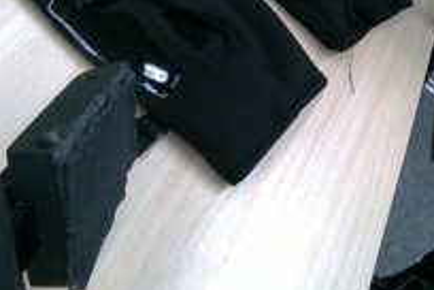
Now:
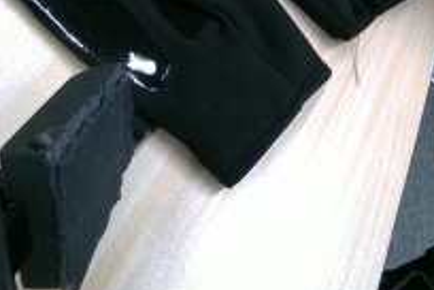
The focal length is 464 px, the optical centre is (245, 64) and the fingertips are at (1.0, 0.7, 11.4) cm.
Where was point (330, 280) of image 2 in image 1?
[327, 272]
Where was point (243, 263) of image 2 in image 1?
[246, 254]
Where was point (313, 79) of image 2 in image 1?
[311, 87]
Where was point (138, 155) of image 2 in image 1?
[150, 156]
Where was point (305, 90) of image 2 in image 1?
[303, 97]
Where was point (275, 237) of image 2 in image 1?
[276, 231]
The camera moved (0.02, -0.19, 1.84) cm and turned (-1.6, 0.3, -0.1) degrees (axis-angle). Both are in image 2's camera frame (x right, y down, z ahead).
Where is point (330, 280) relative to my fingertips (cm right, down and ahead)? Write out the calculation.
Match in image 1: (327, 272)
Lens distortion: small
With the camera's turn undone = (327, 272) rotated by (1.6, -0.3, 0.1) degrees = (323, 257)
Parallax in y = 257 - 280 = -23 px
Pixels from centre = 257 - 64 = 193 px
Depth = (focal length * move down - pixels from centre * move ahead) / parallax = (464 * (-0.19) - 193 * 1.84) / (-23) = (-88.16 - 355.12) / (-23) = -443.28 / (-23) = 19.3 cm
Right of the camera = (x - centre x) * depth / focal length = (330 - 245) * 19.3 / 464 = 3.5 cm
Down from the camera = (y - centre y) * depth / focal length = (280 - 64) * 19.3 / 464 = 9.0 cm
Offset = (right, down, depth) - fingertips = (3.5, 9.0, 19.3) - (1.0, 0.7, 11.4) = (2.5, 8.3, 7.9) cm
Is that point where the fingertips would close? no
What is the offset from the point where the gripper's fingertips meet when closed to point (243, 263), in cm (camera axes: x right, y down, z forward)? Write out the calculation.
Match in image 1: (246, 254)
Lens distortion: small
With the camera's turn undone = (246, 254) rotated by (1.6, -0.3, 0.1) degrees = (243, 239)
Parallax in y = 239 - 263 = -24 px
Pixels from centre = 239 - 64 = 175 px
Depth = (focal length * move down - pixels from centre * move ahead) / parallax = (464 * (-0.19) - 175 * 1.84) / (-24) = (-88.16 - 322) / (-24) = -410.16 / (-24) = 17.1 cm
Right of the camera = (x - centre x) * depth / focal length = (243 - 245) * 17.1 / 464 = -0.1 cm
Down from the camera = (y - centre y) * depth / focal length = (263 - 64) * 17.1 / 464 = 7.3 cm
Offset = (right, down, depth) - fingertips = (-0.1, 7.3, 17.1) - (1.0, 0.7, 11.4) = (-1.1, 6.6, 5.7) cm
Is that point where the fingertips would close? no
